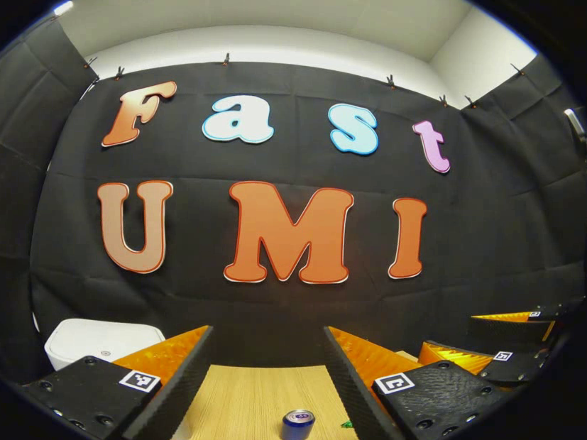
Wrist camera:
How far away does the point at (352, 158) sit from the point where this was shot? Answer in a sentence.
Looking through the camera, the point at (352, 158) is about 34.9cm away.
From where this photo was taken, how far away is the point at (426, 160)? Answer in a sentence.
The depth of the point at (426, 160) is 39.0cm.
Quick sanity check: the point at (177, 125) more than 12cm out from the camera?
Yes.
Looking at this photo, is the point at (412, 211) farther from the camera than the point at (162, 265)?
Yes.
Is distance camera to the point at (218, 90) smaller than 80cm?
Yes.
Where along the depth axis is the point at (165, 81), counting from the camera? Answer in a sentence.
Along the camera's viewing axis, the point at (165, 81) is 30.7cm out.
